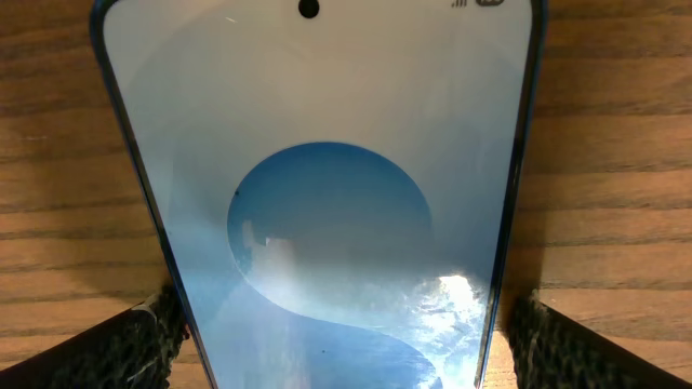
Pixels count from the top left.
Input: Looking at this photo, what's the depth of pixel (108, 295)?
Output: 92 mm.
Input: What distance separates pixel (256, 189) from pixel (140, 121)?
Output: 25 mm.
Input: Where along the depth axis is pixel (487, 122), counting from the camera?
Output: 63 mm.
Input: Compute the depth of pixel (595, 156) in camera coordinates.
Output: 74 mm.
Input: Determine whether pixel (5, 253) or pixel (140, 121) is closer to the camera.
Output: Pixel (140, 121).
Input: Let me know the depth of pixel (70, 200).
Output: 80 mm.
